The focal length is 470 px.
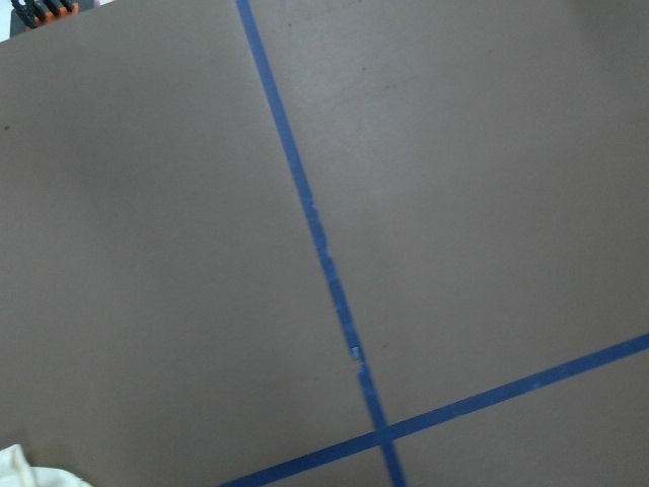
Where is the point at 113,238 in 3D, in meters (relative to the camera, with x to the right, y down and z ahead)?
(-0.164, -0.002, 0.362)

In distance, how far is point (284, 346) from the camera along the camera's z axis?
342 mm

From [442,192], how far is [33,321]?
0.324 metres

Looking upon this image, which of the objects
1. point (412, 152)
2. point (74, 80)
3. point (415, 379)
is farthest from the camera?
point (74, 80)

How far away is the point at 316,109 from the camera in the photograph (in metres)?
0.370

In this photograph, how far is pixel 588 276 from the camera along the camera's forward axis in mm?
339

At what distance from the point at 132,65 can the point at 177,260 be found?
16.8 cm

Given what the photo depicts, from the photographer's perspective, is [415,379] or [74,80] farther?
[74,80]

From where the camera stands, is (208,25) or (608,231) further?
(208,25)

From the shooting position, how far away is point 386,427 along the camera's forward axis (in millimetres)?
330

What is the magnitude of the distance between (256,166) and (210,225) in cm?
5.8

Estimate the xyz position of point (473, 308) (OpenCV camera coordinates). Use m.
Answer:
(0.106, 0.048, 0.339)

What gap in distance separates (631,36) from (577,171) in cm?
12.0

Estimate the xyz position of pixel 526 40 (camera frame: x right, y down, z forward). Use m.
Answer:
(0.158, -0.159, 0.369)

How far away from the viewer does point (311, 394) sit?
1.102ft

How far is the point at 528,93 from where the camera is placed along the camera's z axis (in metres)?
0.362

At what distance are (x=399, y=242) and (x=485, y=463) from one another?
0.164 m

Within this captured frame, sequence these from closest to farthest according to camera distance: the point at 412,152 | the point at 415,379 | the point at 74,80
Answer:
the point at 415,379
the point at 412,152
the point at 74,80

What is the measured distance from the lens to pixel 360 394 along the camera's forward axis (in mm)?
334

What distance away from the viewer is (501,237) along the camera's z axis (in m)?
0.346

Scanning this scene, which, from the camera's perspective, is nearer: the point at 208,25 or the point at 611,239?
the point at 611,239

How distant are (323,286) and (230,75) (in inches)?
7.32

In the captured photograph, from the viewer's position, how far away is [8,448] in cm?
33.4
